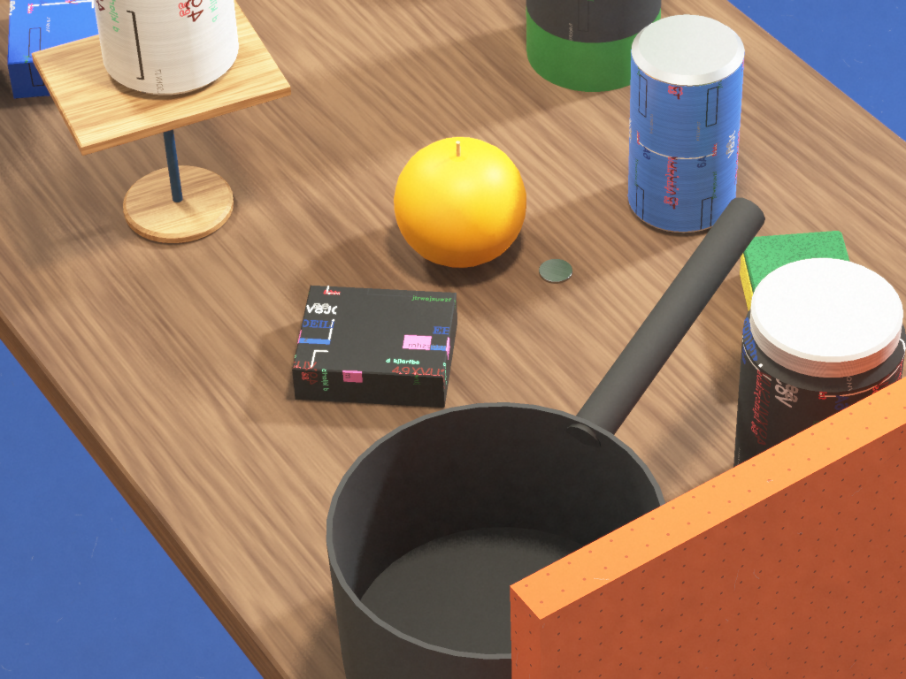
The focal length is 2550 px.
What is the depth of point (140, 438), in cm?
144.5
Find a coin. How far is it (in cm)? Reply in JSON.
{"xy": [556, 270], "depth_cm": 153.2}
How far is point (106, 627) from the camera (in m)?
2.574
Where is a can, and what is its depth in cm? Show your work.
Position in the image: (684, 122)
Edges: (683, 233), (688, 15)
Size in pixels = sqrt((688 - 683)**2 + (233 - 15)**2) = 218 px
Real size ~ 13.3 cm
Distance = focal length * real size / size in pixels = 2550 * 13.3 / 218 = 155.6 cm
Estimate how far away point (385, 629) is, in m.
1.218
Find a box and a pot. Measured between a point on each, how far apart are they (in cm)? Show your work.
Box: pixel (375, 346), depth ~ 145.6 cm
Pot: pixel (498, 499), depth ~ 136.8 cm
Difference across the image ~ 10.7 cm
Depth difference = 145.6 - 136.8 = 8.8 cm
Straight-line distance = sqrt(difference across the image**2 + depth difference**2) = sqrt(10.7**2 + 8.8**2) = 13.9 cm
